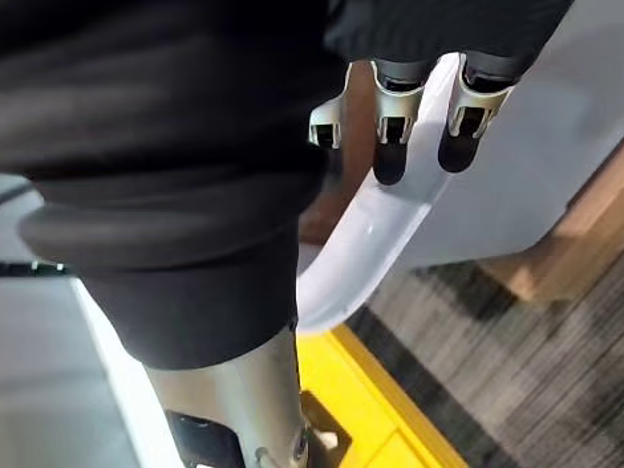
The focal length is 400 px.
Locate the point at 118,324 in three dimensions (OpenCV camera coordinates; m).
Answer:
(-0.032, 0.015, 0.068)

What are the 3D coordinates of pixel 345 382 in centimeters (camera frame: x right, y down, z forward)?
(4.5, 19.4, 50.7)

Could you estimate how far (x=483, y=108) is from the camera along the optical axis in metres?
0.12

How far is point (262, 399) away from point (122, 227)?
4.6 centimetres

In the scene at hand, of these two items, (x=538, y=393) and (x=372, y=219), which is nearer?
(x=372, y=219)

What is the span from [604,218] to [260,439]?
0.44m

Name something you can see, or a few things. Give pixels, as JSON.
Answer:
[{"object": "grey bin", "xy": [368, 256]}]

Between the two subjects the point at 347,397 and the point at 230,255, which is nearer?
the point at 230,255

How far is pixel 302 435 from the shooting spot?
9.9 cm

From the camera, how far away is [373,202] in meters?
0.15

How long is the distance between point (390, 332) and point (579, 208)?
0.40 meters

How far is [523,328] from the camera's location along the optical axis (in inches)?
22.16

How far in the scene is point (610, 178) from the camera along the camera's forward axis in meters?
0.38

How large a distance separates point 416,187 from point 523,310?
51.6 cm

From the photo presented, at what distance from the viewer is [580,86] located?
243mm

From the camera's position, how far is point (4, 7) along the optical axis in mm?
41

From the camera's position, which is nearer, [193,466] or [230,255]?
[230,255]

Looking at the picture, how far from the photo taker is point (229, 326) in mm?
69
